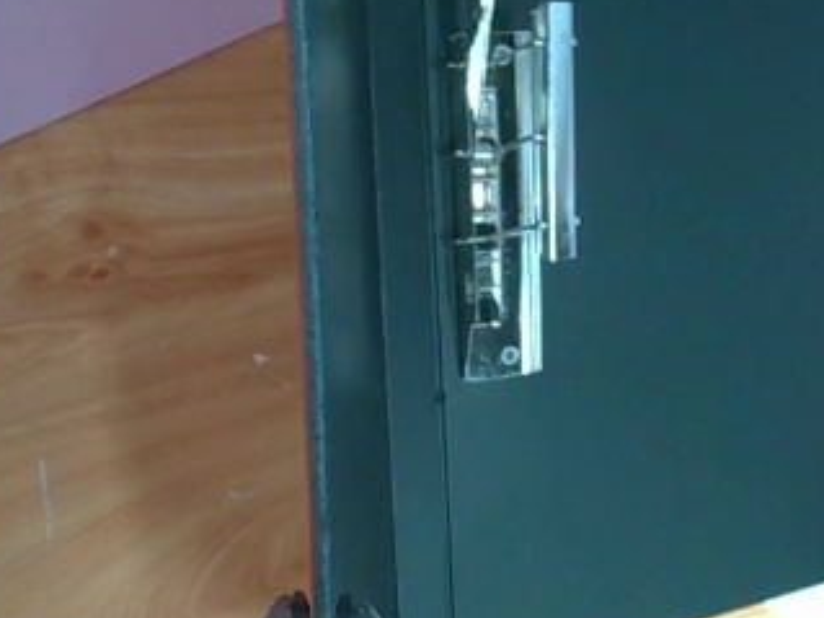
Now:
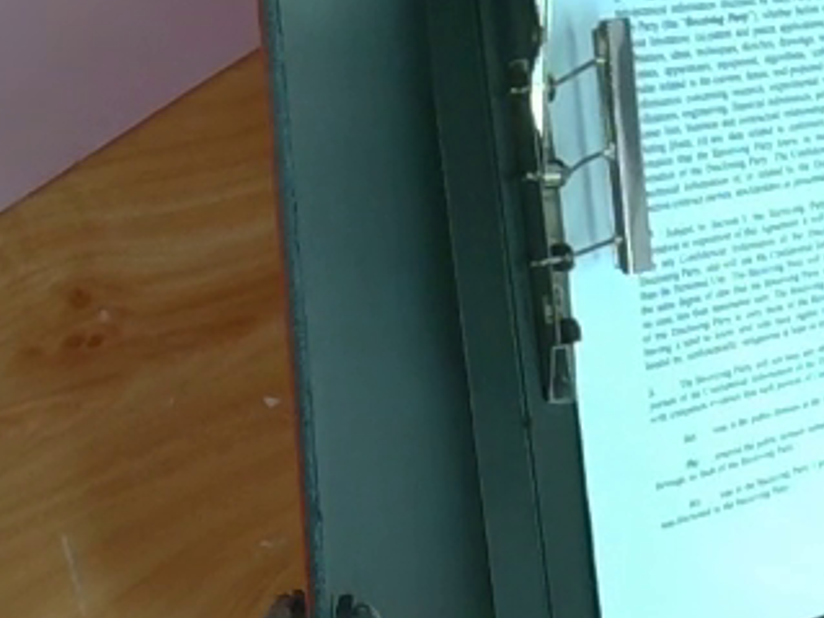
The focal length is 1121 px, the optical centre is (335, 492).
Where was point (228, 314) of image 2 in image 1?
[232, 267]
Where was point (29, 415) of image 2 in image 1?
[25, 336]
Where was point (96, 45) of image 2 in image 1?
out of view
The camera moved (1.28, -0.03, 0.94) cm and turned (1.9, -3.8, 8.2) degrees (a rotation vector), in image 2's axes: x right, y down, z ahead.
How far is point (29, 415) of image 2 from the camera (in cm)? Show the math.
In image 1: (25, 336)
Lens distortion: small
Corrected for the turn = (25, 336) rotated by (-1.9, 3.8, -8.2) degrees = (88, 415)
Parallax in x = 88 - 29 = 59 px
Pixels from centre = 88 - 335 = -247 px
Depth = (focal length · move right - pixels from centre · move ahead) / parallax = (1121 · 1.28 - (-247) · 0.94) / 59 = (1434.88 - (-232.18)) / 59 = 1667.06 / 59 = 28.3 cm
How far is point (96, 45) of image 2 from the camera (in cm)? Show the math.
In image 1: out of view, so can't triangulate
Depth by eye ≈ 27.6 cm
